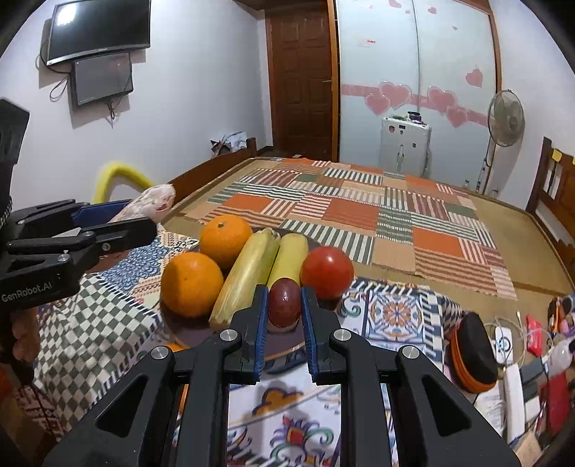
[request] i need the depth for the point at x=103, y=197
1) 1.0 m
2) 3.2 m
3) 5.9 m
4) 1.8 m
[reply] 1) 1.0 m
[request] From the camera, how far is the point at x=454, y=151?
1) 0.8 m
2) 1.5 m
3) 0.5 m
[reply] 2) 1.5 m
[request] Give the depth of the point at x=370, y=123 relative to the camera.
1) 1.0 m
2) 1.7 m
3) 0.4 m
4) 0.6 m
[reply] 2) 1.7 m
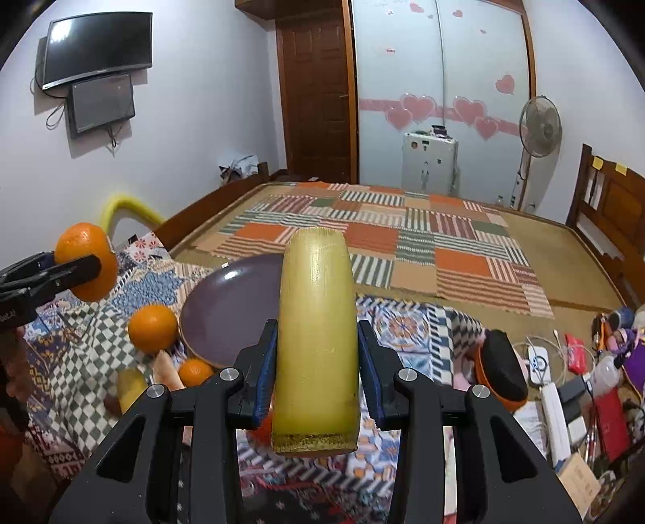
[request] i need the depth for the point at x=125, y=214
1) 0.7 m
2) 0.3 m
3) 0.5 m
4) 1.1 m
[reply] 4) 1.1 m
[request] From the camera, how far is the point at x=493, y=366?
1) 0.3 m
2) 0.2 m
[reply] 1) 0.3 m
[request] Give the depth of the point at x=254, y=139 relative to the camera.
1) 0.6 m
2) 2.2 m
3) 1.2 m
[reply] 2) 2.2 m
